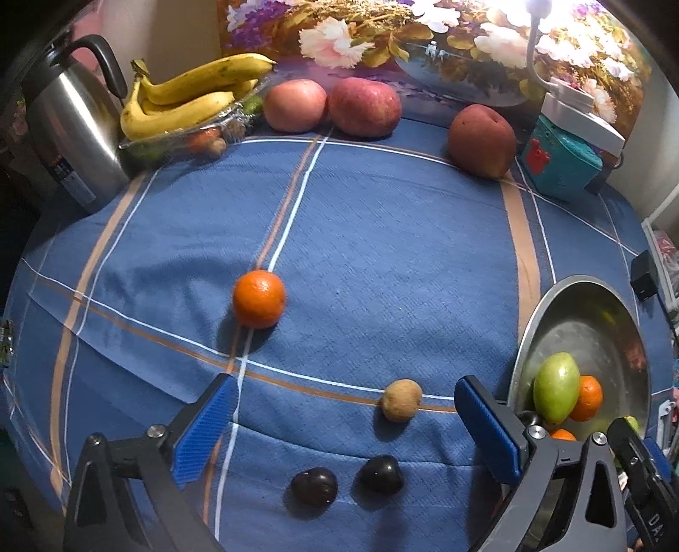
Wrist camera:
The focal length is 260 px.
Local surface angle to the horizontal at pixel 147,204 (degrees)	0
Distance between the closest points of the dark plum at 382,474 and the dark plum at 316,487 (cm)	1.3
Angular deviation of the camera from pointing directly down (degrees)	26
